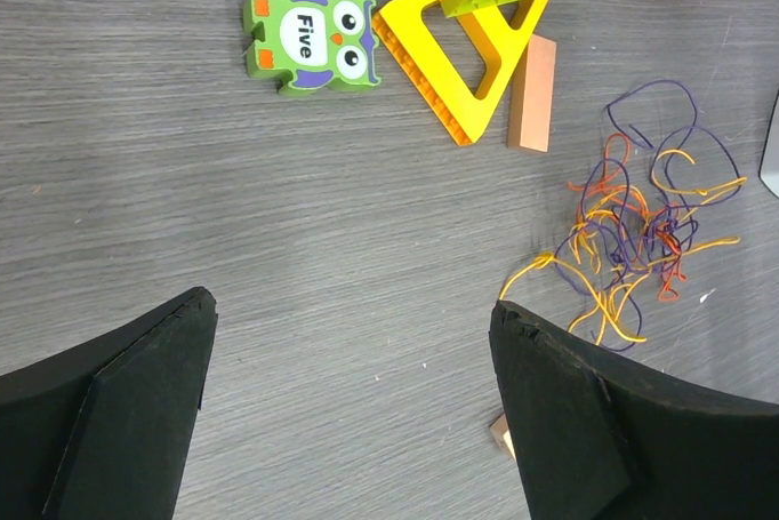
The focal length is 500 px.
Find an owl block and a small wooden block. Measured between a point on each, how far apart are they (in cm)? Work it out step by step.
Owl block: at (313, 48), depth ≈ 25.3 cm
Small wooden block: at (531, 97), depth ≈ 32.7 cm
Offset across the image ≈ 13.8 cm
Depth offset = 32.7 - 25.3 = 7.4 cm
Total distance = √(offset across the image² + depth offset²) = √(13.8² + 7.4²) = 15.7 cm
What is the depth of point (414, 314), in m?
0.311
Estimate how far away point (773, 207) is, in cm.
49.5
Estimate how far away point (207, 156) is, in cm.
25.1
